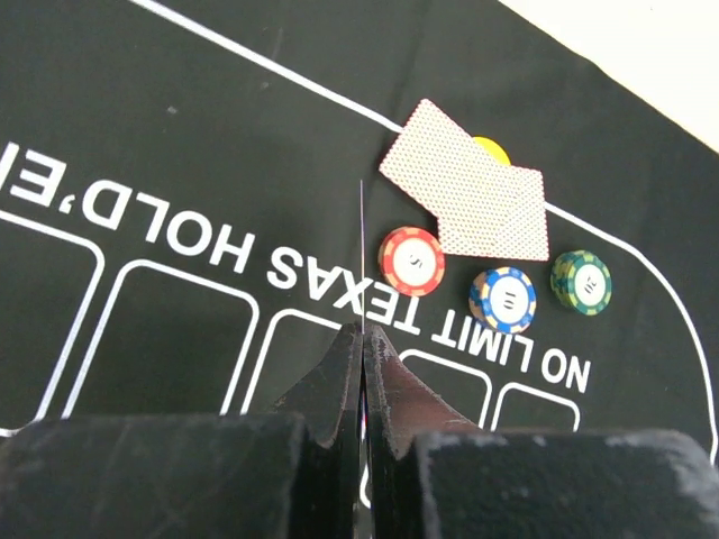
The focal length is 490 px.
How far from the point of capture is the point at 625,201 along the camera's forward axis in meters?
0.37

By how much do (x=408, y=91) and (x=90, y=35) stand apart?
0.17 metres

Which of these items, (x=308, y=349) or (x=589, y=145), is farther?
(x=589, y=145)

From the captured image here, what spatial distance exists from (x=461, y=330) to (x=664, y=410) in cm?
19.7

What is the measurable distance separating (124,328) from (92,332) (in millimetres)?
14

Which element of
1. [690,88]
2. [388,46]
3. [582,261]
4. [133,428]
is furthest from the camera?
[690,88]

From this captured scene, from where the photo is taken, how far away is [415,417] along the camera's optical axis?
80 mm

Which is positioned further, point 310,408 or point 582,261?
point 582,261

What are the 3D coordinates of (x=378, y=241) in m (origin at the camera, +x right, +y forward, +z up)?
(0.011, 0.290, 0.016)

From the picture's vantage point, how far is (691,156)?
1.313 ft

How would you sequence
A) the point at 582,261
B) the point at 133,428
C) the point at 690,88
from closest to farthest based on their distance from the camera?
the point at 133,428 → the point at 582,261 → the point at 690,88

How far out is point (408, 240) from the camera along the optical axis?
282mm

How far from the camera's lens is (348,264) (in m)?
0.28

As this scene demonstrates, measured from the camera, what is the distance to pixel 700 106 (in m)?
0.41

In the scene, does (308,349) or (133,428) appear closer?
(133,428)

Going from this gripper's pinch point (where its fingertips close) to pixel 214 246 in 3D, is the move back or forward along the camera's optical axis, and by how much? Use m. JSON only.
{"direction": "forward", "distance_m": 0.107}

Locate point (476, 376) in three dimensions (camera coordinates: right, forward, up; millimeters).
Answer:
(75, 309, -68)

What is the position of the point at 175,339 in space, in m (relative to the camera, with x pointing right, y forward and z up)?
(-0.092, 0.245, -0.035)

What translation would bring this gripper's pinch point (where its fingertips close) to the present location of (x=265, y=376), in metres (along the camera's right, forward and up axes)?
(-0.050, 0.112, -0.029)

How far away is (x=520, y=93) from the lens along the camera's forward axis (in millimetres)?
337

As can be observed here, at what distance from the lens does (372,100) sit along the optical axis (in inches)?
11.59

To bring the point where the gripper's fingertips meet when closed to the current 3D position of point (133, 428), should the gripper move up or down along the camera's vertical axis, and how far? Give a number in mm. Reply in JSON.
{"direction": "up", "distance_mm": 17}

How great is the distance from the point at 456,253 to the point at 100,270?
0.19 m

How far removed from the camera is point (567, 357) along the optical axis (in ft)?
1.10

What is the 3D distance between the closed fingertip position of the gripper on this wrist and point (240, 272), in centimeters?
13.1

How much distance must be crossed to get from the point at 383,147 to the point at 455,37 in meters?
0.10

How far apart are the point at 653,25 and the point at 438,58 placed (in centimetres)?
21.6
